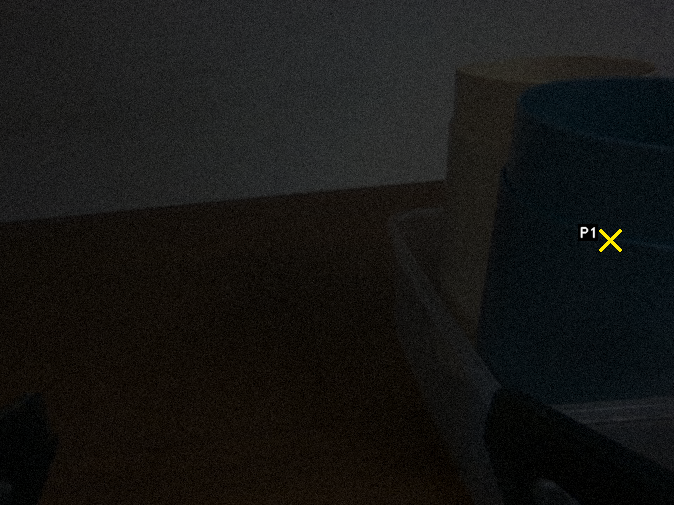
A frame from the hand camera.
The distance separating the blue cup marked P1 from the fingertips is 12.6 cm.
